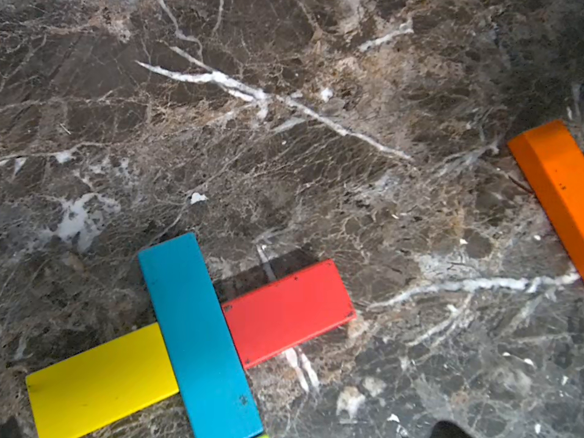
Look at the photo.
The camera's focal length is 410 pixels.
lens-to-blue block located at (199, 340) distance - 0.18 meters
the red block located at (285, 313) range from camera - 0.20 meters
how much farther the surface at (406, 202) is than the yellow block located at (102, 389) - 0.08 meters
estimated depth of the surface at (198, 304) - 0.19 meters
farther of the surface at (551, 289) and the surface at (582, 90) - the surface at (582, 90)
the yellow block located at (102, 389) distance from the red block located at (285, 313) - 0.09 meters
the surface at (206, 315) distance from viewpoint - 0.19 meters
